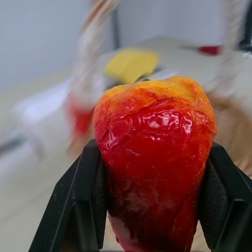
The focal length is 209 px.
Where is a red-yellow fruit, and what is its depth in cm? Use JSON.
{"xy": [155, 158], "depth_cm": 6.4}
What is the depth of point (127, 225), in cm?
7.4
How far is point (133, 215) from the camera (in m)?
0.07
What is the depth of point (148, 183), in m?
0.07
